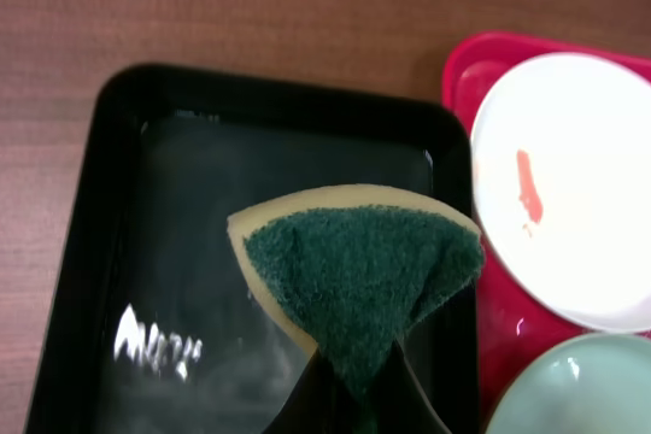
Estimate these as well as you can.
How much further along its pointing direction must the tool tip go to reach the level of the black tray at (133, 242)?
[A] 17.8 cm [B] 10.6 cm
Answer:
B
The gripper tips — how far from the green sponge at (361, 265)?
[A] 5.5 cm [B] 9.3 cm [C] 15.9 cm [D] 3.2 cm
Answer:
D
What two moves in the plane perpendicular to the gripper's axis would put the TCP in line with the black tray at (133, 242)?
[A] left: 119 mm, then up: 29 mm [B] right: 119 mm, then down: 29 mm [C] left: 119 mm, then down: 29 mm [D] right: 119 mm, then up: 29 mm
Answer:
C
